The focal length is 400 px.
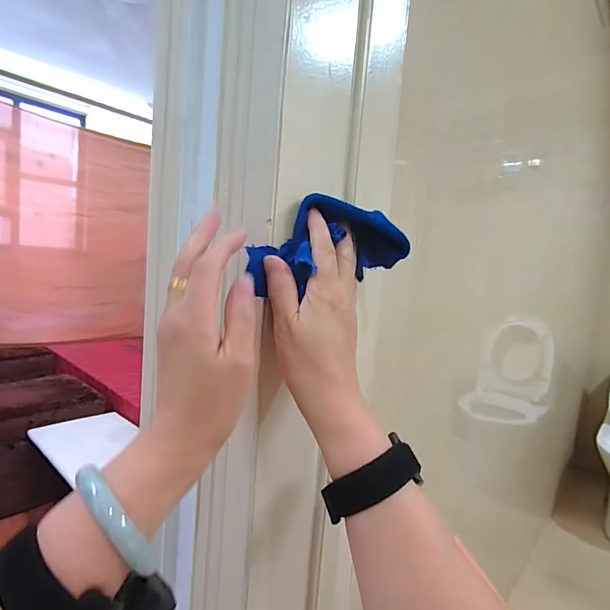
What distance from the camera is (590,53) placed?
1731 millimetres

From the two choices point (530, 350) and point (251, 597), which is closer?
point (251, 597)

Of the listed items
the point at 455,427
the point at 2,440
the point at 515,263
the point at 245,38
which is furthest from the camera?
the point at 515,263

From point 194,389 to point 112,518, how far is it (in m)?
0.074

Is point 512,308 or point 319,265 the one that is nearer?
point 319,265

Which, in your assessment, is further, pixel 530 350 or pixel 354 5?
pixel 530 350

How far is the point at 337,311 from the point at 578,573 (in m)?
1.724

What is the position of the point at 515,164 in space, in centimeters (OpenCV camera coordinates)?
(113.9, -75.8, 214.9)

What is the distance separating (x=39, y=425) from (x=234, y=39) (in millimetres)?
1584

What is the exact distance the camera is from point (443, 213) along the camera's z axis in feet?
7.786

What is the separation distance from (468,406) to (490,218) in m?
1.054

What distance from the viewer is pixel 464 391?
2.222 metres

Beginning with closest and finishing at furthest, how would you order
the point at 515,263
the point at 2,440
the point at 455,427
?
1. the point at 2,440
2. the point at 455,427
3. the point at 515,263

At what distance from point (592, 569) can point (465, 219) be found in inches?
66.95

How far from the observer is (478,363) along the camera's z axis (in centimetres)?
223.2

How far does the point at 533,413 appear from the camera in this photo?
1.979 m

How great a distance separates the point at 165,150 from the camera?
409 mm

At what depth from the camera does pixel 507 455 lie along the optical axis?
79.17 inches

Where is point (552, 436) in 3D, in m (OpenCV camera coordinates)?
(1.197, 0.636, 1.924)

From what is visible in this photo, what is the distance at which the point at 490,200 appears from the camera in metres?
2.252

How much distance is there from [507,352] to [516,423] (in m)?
0.370

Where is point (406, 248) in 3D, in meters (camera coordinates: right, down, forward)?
(0.088, -0.049, 0.345)

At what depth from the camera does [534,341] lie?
2.016 metres
